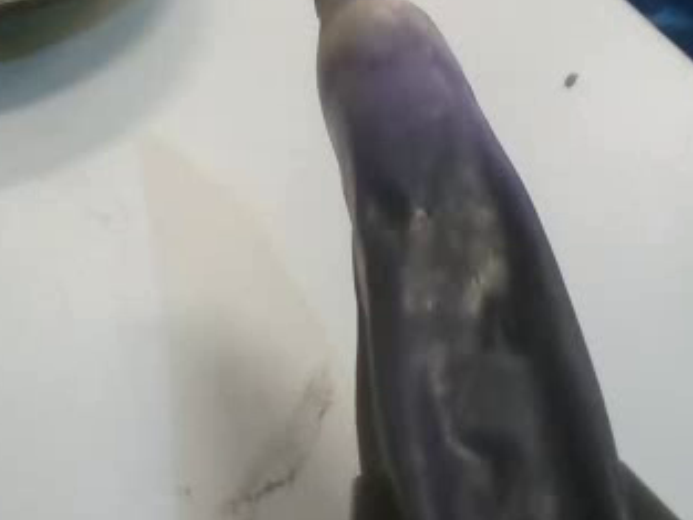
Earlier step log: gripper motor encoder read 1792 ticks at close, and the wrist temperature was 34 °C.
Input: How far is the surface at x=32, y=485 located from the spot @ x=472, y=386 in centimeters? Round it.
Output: About 11 centimeters.
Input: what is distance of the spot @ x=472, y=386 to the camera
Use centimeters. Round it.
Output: About 17 centimeters.
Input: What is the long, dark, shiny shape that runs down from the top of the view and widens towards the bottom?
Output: Possibly a gripper finger or an eggplant
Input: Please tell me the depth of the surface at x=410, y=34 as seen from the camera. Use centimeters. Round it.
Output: About 21 centimeters.
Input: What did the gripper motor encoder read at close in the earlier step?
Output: The gripper motor encoder read 1792 ticks at close.
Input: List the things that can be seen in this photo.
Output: A long dark glossy object, a pale surface with smudges and a small dark speck, part of a rounded greenish-brown item, and a bit of something blue in a corner.
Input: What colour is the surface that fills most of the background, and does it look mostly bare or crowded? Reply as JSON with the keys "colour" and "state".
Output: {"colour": "white", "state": "mostly bare"}
